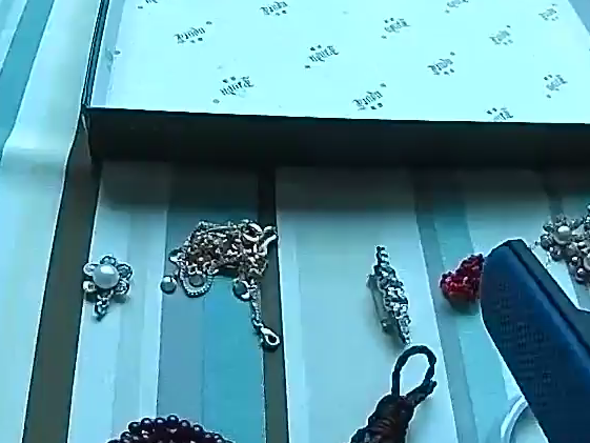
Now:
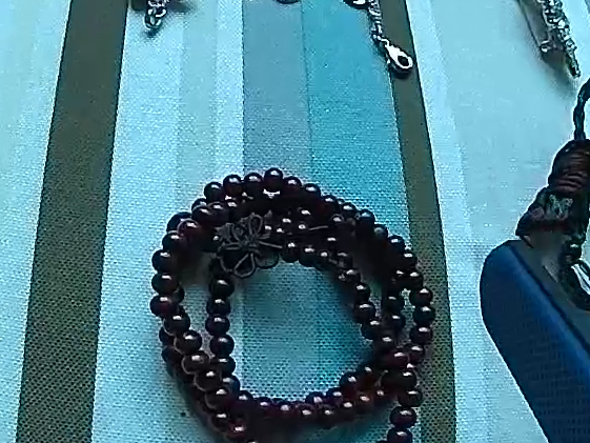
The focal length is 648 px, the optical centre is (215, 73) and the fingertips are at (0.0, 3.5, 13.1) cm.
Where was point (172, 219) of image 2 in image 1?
out of view
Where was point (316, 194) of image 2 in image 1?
[200, 432]
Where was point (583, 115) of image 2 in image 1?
[399, 376]
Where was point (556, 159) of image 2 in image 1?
[376, 407]
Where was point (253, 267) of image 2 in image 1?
out of view
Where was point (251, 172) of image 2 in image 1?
[159, 417]
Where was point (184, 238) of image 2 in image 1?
out of view
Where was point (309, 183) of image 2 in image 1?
[197, 425]
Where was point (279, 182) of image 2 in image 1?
[176, 424]
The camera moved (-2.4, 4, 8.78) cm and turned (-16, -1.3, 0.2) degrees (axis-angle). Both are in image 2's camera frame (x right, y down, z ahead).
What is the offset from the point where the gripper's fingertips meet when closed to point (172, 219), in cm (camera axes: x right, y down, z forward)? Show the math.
In image 1: out of view, so can't triangulate
Depth by eye ≈ 14.5 cm
Right of the camera = (x - centre x) · depth / focal length = (172 - 215) · 14.5 / 648 = -1.0 cm
Down from the camera = (y - centre y) · depth / focal length = (219 - 73) · 14.5 / 648 = 3.3 cm
From the fingertips = (right, down, depth) - fingertips = (-1.0, 3.3, 14.5) - (0.0, 3.5, 13.1) = (-1.0, -0.2, 1.4) cm
Between the fingers? maybe
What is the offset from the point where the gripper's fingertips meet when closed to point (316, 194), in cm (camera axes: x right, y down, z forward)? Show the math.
In image 1: (200, 432)
Lens distortion: significant, but it mostly cancels in the depth
Without the rotation = (200, 432) rotated by (16, 1.3, -0.2) degrees = (216, 222)
Shift in x = 216 - 316 = -100 px
Pixels from centre = 216 - 215 = 1 px
Depth = (focal length · move right - pixels from centre · move ahead) / shift = (648 · (-2.4) - 1 · 8.78) / (-100) = (-1555.2 - 8.78) / (-100) = -1563.98 / (-100) = 15.6 cm
Right of the camera = (x - centre x) · depth / focal length = (316 - 215) · 15.6 / 648 = 2.4 cm
Down from the camera = (y - centre y) · depth / focal length = (194 - 73) · 15.6 / 648 = 2.9 cm
From the fingertips = (right, down, depth) - fingertips = (2.4, 2.9, 15.6) - (0.0, 3.5, 13.1) = (2.4, -0.6, 2.5) cm
Between the fingers? no
